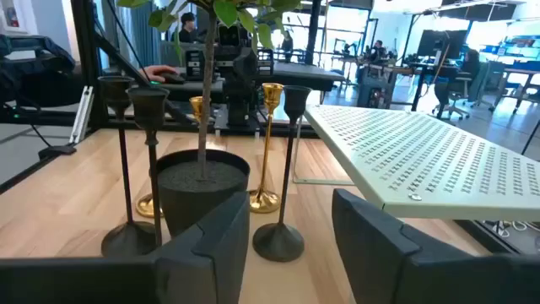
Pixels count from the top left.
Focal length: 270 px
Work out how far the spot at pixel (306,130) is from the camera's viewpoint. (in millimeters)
808 mm
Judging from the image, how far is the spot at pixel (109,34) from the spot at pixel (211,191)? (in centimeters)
58.1 cm
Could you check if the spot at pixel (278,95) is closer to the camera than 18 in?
yes
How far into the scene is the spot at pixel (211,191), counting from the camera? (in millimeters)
320 mm
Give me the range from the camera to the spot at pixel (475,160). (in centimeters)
30.1 cm
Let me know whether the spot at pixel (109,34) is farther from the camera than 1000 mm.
no
